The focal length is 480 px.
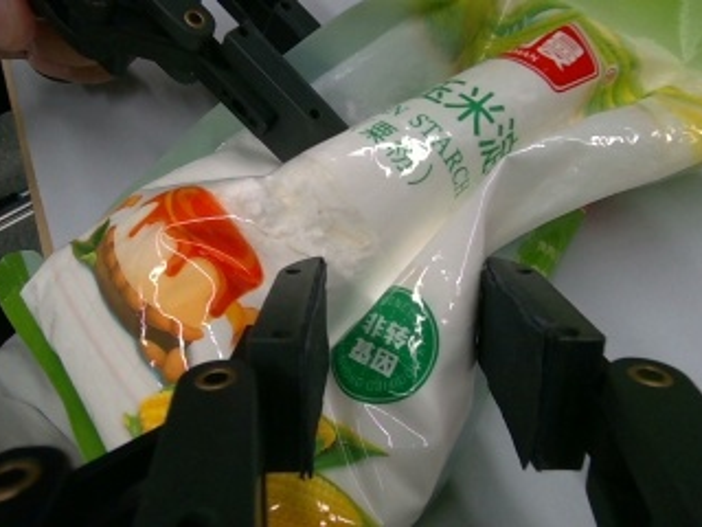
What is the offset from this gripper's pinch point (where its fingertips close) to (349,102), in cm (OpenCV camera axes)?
(-1.2, -5.4, 2.7)

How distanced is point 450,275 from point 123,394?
0.065 meters

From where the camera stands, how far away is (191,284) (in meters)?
0.094

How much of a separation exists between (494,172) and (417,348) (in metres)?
0.046

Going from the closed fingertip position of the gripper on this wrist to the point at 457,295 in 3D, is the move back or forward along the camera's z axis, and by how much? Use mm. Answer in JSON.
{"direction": "back", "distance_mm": 25}

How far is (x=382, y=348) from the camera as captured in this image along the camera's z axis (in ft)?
0.279

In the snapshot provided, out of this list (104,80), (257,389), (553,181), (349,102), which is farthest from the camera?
(104,80)

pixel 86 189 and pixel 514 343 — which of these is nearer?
pixel 514 343

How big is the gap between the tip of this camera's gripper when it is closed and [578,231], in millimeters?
63

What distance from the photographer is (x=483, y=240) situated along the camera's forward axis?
0.303 feet

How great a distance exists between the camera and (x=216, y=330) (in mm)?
85

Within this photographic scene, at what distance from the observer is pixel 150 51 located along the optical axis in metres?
0.124

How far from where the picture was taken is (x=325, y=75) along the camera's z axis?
0.462ft

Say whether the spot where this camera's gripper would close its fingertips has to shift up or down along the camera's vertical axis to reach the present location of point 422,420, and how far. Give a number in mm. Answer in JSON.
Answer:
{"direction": "down", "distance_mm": 21}

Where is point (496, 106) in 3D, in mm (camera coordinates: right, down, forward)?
(34, -36, 109)

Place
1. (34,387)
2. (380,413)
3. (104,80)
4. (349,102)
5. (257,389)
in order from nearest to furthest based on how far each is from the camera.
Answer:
(257,389) < (380,413) < (349,102) < (104,80) < (34,387)

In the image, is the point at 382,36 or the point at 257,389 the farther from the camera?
the point at 382,36

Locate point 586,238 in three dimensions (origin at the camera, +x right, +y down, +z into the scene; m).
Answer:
(0.070, -0.007, 0.138)

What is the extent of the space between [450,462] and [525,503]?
0.75 inches

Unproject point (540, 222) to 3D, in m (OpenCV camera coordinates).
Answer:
(0.044, -0.009, 0.108)

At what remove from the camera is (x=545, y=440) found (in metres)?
0.068

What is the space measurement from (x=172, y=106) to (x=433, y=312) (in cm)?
16.3

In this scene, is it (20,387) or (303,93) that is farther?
(20,387)

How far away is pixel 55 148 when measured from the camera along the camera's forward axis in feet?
0.668

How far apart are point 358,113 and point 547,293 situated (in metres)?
0.084

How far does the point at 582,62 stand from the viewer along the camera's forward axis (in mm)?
118
